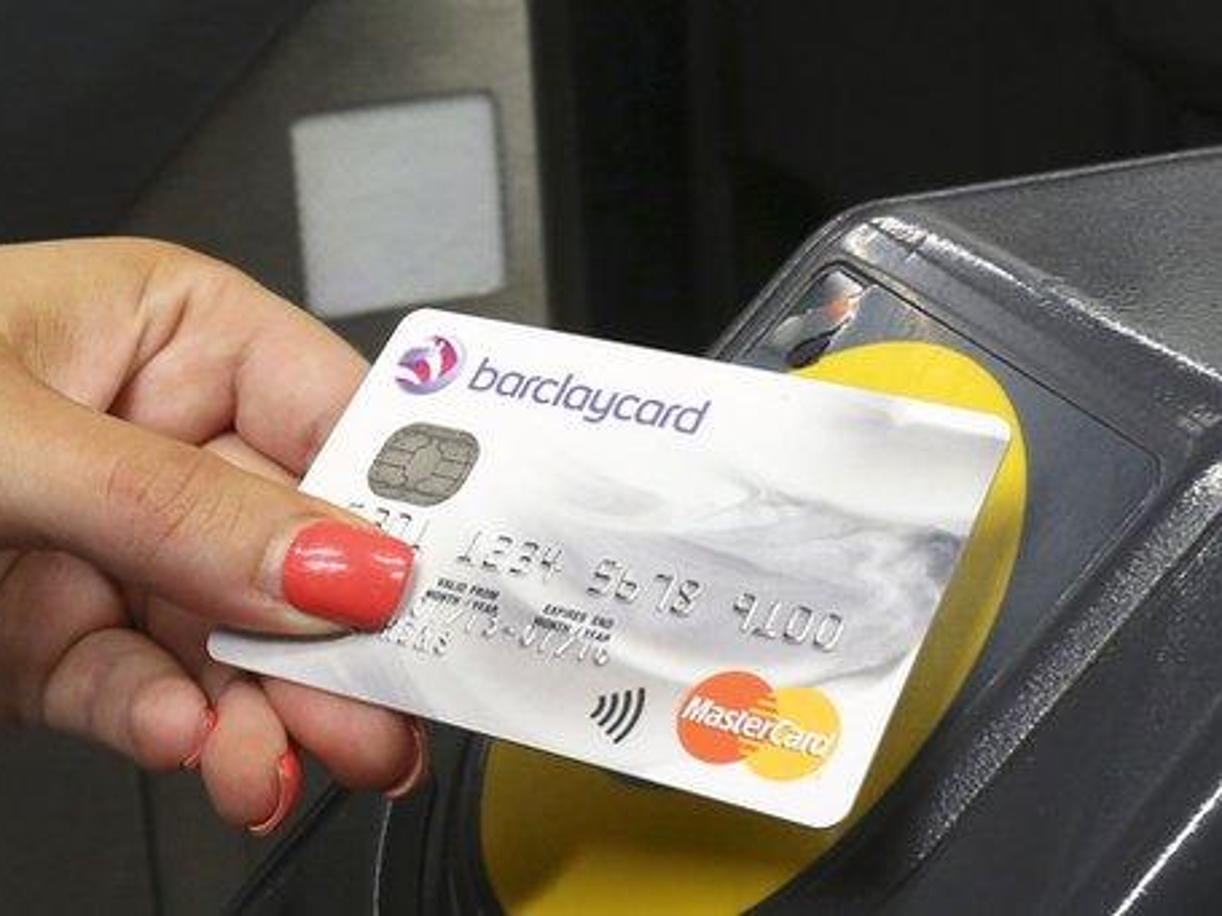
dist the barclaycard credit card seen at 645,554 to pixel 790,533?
~1.9 cm
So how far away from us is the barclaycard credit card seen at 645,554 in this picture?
~50.9 cm
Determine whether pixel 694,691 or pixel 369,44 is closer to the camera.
pixel 694,691
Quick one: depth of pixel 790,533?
~50.4 cm
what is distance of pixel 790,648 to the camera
~49.4 cm
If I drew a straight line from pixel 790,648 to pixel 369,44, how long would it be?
~26.3 cm
